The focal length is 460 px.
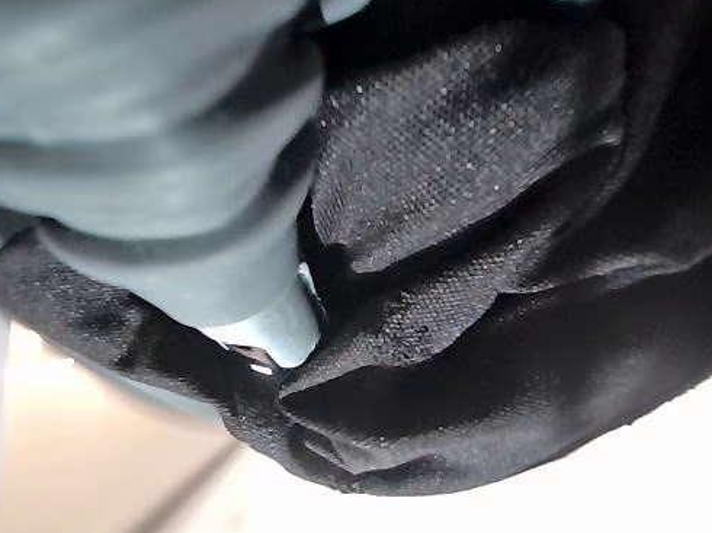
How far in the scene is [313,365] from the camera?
91 millimetres

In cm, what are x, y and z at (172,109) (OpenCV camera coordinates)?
(-2.0, -1.7, 5.2)

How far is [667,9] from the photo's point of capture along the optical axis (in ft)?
0.254

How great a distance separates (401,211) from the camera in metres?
0.075

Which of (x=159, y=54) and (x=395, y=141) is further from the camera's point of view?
(x=395, y=141)

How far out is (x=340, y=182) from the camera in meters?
0.074

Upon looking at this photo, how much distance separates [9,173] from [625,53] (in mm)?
91

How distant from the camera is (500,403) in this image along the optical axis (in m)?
0.096

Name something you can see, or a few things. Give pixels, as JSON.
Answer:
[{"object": "black garment", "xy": [493, 241]}]

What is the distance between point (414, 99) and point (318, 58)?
0.014 m

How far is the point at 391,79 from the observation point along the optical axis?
0.222 ft

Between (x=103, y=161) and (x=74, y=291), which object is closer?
(x=103, y=161)

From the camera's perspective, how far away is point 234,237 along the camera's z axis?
0.066 metres

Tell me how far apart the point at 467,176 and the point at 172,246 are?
0.044 metres

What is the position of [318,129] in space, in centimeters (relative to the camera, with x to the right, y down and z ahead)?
(-0.5, -2.0, 7.0)

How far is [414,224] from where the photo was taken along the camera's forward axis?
0.076 m
